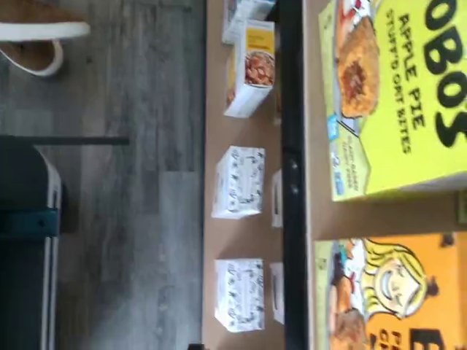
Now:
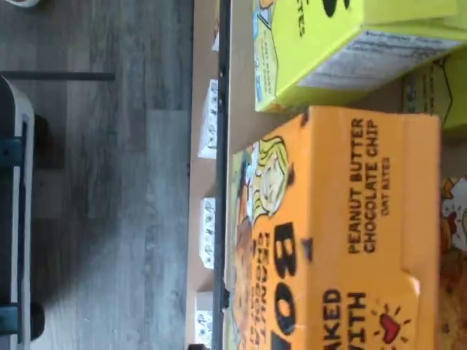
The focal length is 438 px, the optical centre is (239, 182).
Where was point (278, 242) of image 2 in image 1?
[417, 343]
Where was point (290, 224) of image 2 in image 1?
[436, 331]
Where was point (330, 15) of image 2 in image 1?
[448, 145]
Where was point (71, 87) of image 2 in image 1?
[86, 151]
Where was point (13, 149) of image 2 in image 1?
[49, 221]
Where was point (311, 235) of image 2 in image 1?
[463, 345]
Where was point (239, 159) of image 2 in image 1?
[328, 249]
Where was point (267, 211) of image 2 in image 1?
[393, 312]
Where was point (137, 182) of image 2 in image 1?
[150, 243]
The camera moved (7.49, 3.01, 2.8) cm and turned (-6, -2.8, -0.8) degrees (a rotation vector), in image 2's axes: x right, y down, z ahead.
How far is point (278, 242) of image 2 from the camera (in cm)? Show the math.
In image 1: (417, 343)
Lens distortion: small
With the camera's turn undone = (417, 343) rotated by (6, 2.8, 0.8) degrees = (434, 298)
Disparity in x = 434 - 278 = 156 px
Pixels from centre = 434 - 239 = 195 px
Depth = (focal length × move right - pixels from centre × move ahead) / disparity = (438 × 7.49 - 195 × 2.8) / 156 = (3280.62 - 546) / 156 = 2734.62 / 156 = 17.5 cm
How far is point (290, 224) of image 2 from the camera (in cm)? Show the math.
In image 1: (436, 331)
Lens distortion: small
With the camera's turn undone = (436, 331) rotated by (6, 2.8, 0.8) degrees = (454, 287)
Disparity in x = 454 - 290 = 164 px
Pixels from centre = 454 - 239 = 215 px
Depth = (focal length × move right - pixels from centre × move ahead) / disparity = (438 × 7.49 - 215 × 2.8) / 164 = (3280.62 - 602) / 164 = 2678.62 / 164 = 16.3 cm
